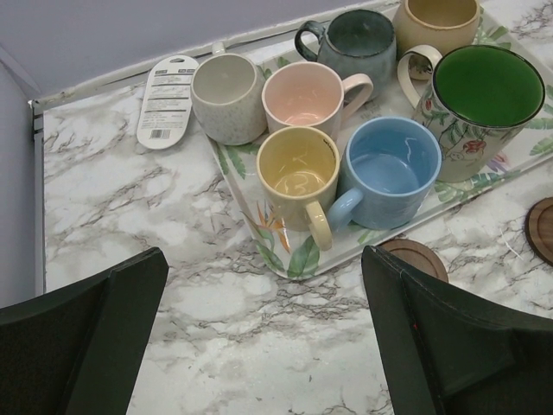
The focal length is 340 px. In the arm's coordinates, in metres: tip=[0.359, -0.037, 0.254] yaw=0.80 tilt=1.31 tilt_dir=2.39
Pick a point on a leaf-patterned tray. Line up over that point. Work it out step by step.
Leaf-patterned tray: pixel (290, 254)
Going straight down, the gripper lands at: (290, 322)
Gap right in the picture ~ 0.001 m
Gap up in the picture ~ 0.075 m
Picture right, in the arm's axes = (cos(yaw), sin(yaw)) = (cos(0.80), sin(0.80)) = (0.697, 0.717)
Picture up, in the arm's axes = (-sin(yaw), cos(yaw)) = (-0.717, 0.697)
Move = gap right * picture right + gap up * picture up = 0.001 * (0.697, 0.717) + 0.075 * (-0.717, 0.697) = (-0.053, 0.053) m
New position = tip + move = (0.359, -0.037) + (-0.053, 0.053) = (0.306, 0.016) m
Length of the move = sqrt((-0.053)**2 + 0.053**2) = 0.075 m
Already lined up (within 0.02 m)? 0.075 >= 0.02, so no
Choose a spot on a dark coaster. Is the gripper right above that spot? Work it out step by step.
Dark coaster: pixel (538, 225)
Going straight down, the gripper lands at: (290, 322)
Gap right in the picture ~ 0.282 m
Gap up in the picture ~ 0.098 m
Picture right, in the arm's axes = (cos(yaw), sin(yaw)) = (cos(0.80), sin(0.80)) = (0.697, 0.717)
Picture up, in the arm's axes = (-sin(yaw), cos(yaw)) = (-0.717, 0.697)
Move = gap right * picture right + gap up * picture up = 0.282 * (0.697, 0.717) + 0.098 * (-0.717, 0.697) = (0.126, 0.270) m
New position = tip + move = (0.359, -0.037) + (0.126, 0.270) = (0.485, 0.233) m
Length of the move = sqrt(0.126**2 + 0.270**2) = 0.298 m
Lined up (within 0.02 m)? 0.298 >= 0.02, so no
